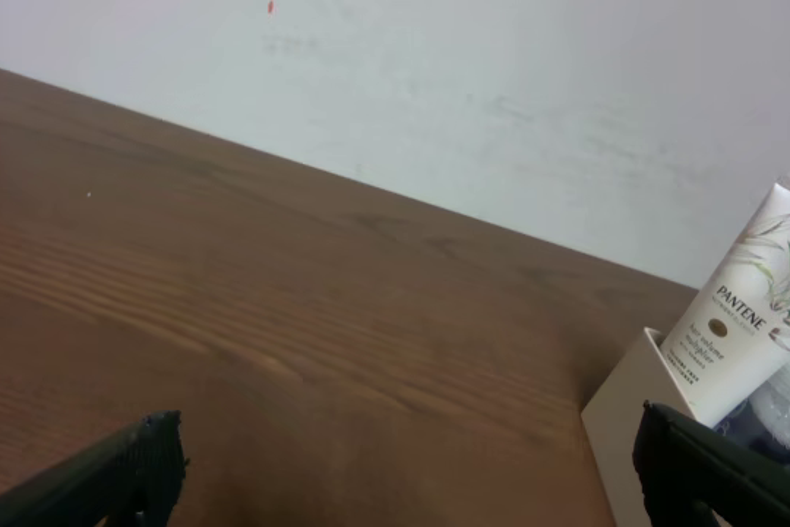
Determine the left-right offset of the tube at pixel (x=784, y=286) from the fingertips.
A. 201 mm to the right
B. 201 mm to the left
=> A.
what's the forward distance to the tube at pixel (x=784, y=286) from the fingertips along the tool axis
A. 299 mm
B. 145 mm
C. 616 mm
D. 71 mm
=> B.
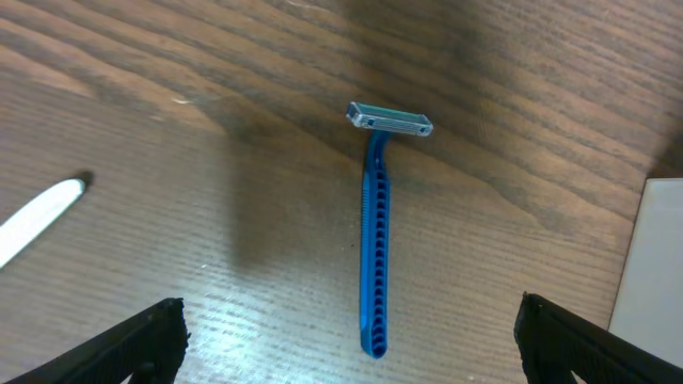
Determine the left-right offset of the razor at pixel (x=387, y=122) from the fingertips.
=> 19 mm to the right
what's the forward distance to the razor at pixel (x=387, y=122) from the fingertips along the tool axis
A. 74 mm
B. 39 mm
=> A.
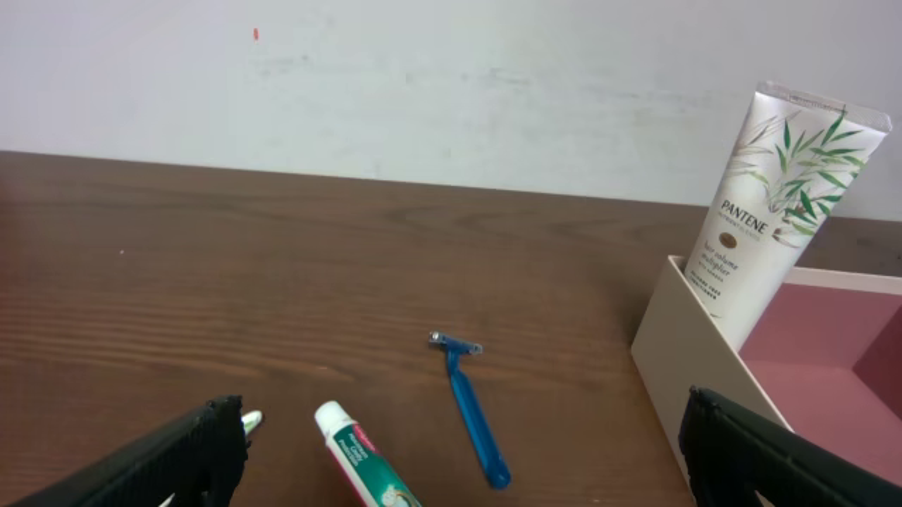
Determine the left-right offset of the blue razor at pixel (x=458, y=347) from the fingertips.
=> 3 mm to the right
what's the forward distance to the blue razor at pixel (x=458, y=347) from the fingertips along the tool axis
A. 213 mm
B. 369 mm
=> A.
